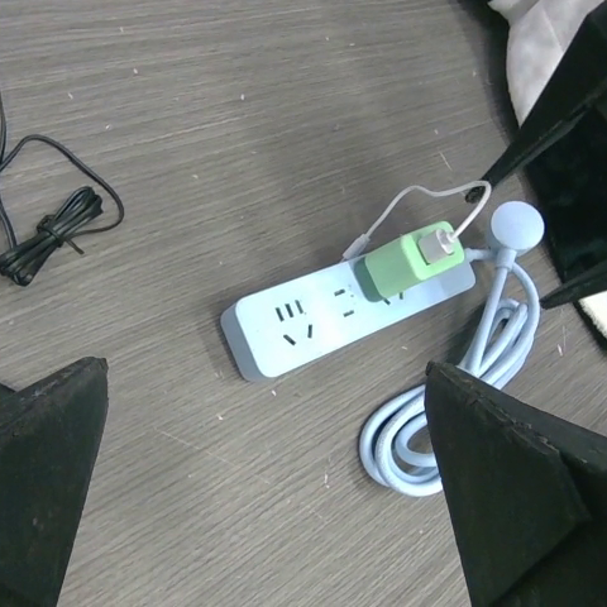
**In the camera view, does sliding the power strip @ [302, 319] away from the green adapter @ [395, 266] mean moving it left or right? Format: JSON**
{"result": "left"}

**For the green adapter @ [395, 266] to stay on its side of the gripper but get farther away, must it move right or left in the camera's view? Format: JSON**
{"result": "right"}

